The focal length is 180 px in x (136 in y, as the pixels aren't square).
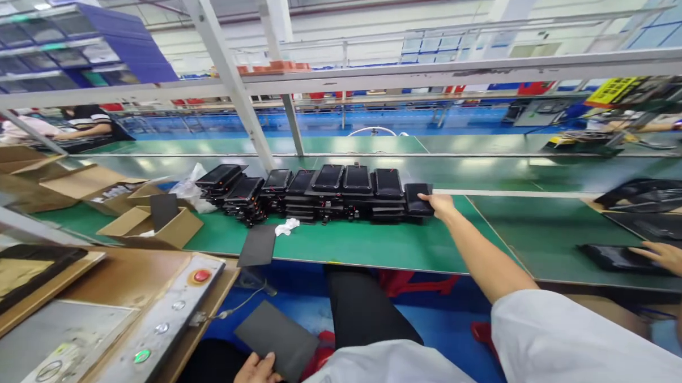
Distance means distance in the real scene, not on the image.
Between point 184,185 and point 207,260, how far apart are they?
39.3 centimetres

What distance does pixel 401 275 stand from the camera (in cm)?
95.5

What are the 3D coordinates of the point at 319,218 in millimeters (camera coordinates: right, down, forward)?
(-83, 129, 647)

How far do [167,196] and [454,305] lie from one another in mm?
1413

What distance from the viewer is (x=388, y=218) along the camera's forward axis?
0.657 meters

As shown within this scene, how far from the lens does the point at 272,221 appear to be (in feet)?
2.121

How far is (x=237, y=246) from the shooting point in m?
0.686

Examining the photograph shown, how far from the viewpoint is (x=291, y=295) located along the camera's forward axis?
103.1cm

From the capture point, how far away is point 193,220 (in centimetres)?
58.3

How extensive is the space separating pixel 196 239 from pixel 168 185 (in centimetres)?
34.8

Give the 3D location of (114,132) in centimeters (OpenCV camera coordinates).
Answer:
(-239.2, -82.7, 162.5)

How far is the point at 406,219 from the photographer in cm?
66.3

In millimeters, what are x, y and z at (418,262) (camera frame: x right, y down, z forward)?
(254, 312, 624)

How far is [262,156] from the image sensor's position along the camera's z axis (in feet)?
2.152

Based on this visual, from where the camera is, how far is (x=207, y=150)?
20.905 ft
